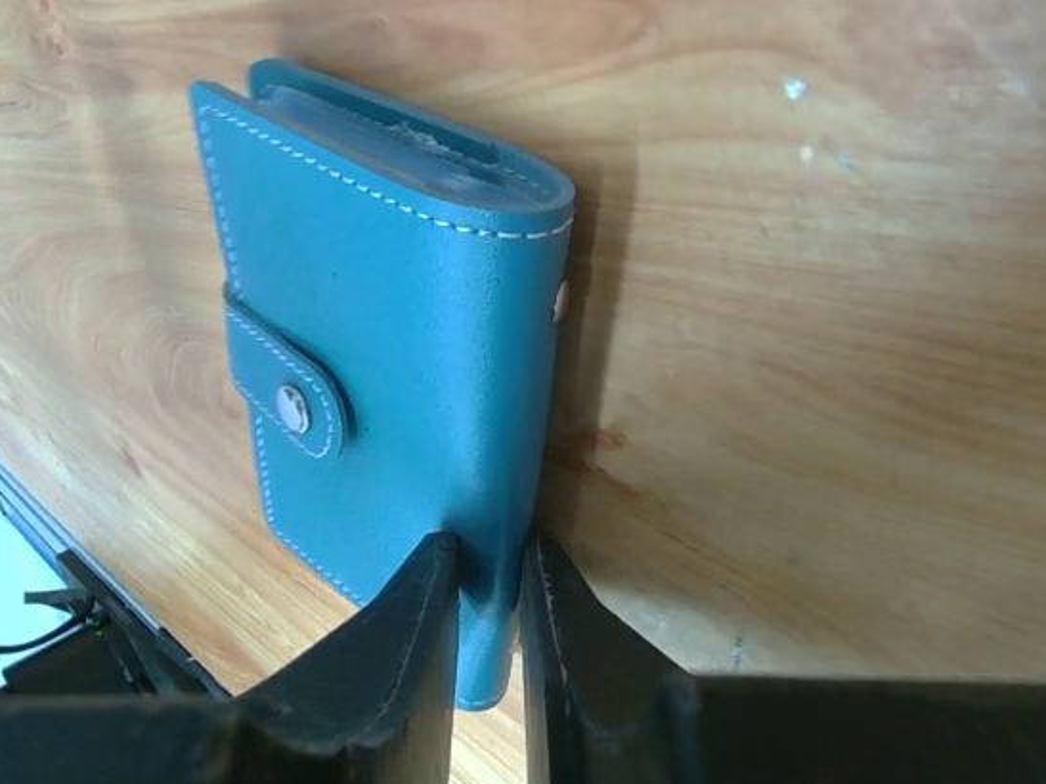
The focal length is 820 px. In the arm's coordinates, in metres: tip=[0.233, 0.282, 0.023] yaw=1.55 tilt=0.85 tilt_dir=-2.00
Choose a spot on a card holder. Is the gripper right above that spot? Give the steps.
Card holder: at (392, 220)
Spot straight below the gripper: (505, 524)
Offset right in the picture: about 0.000 m
Offset up in the picture: about 0.063 m
Picture right, in the arm's axes = (cos(yaw), sin(yaw)) = (cos(1.55), sin(1.55)) = (0.021, 1.000)
Picture up, in the arm's axes = (-sin(yaw), cos(yaw)) = (-1.000, 0.021)
Move = offset right * picture right + offset up * picture up = 0.000 * (0.021, 1.000) + 0.063 * (-1.000, 0.021) = (-0.063, 0.001) m
Goal = tip + move = (0.233, 0.282) + (-0.063, 0.001) = (0.170, 0.283) m
Length of the move = sqrt((-0.063)^2 + 0.001^2) = 0.063 m
Lined up (within 0.02 m)? 0.063 >= 0.02, so no
